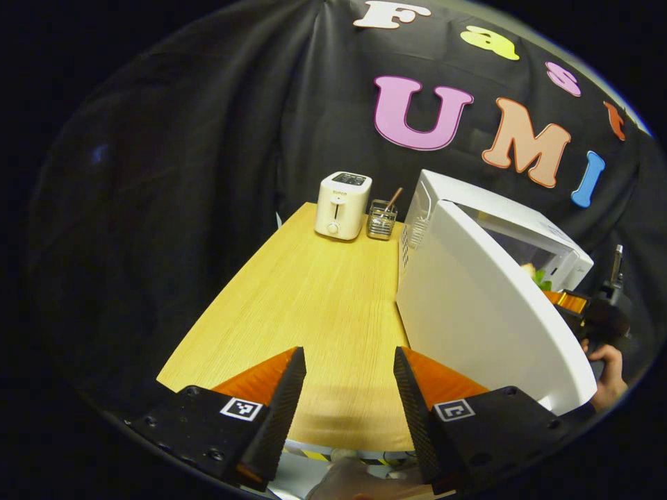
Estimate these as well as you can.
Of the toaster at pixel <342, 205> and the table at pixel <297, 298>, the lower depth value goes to the table.
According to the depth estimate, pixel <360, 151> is 69.5 cm from the camera.
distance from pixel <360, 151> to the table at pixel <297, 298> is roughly 59.1 cm
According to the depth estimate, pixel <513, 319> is 13.3 cm from the camera.
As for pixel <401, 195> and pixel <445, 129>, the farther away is pixel <401, 195>.
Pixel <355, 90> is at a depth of 56.9 cm.
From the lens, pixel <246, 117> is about 52.6 cm away.
